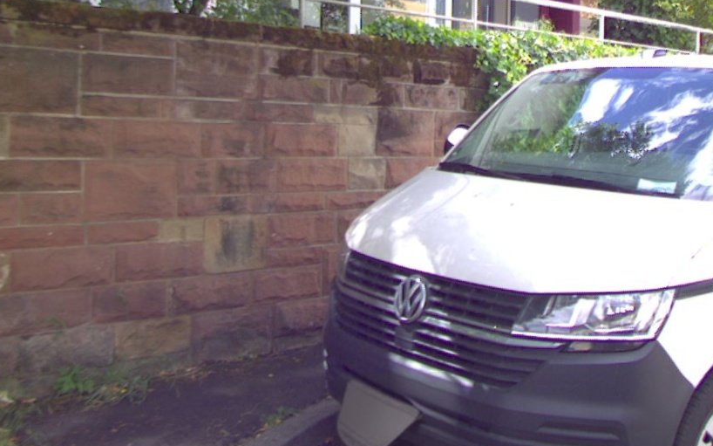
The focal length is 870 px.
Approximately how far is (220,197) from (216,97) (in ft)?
1.77

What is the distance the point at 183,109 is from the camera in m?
4.72

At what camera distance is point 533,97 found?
15.4 ft

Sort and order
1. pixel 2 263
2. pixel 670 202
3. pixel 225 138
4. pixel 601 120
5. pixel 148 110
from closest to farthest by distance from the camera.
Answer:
pixel 670 202, pixel 2 263, pixel 148 110, pixel 225 138, pixel 601 120

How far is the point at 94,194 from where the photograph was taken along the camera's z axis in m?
4.47

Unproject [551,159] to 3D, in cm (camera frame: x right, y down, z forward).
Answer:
(91, -29, 398)

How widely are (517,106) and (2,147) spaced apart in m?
2.66

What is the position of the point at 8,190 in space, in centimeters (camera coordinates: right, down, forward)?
(-166, -16, 423)

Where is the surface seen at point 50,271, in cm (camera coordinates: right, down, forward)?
(-149, 22, 435)

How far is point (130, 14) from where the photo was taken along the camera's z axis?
14.6 feet

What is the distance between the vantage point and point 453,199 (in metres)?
3.76

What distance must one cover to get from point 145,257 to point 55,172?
0.64 meters

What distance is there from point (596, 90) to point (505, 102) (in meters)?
0.78

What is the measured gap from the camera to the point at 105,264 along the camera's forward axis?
14.9 ft

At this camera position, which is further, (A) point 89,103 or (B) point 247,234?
(B) point 247,234

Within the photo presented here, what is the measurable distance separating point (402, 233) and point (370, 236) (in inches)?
7.0

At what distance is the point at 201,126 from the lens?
4808 mm

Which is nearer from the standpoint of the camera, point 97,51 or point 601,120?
point 97,51

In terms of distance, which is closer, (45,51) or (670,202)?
(670,202)

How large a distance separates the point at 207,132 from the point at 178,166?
10.0 inches

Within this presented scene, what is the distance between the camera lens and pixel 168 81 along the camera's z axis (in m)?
4.63

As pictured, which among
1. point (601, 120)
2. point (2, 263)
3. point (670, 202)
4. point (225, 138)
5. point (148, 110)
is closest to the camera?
point (670, 202)

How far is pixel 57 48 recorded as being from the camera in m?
4.29
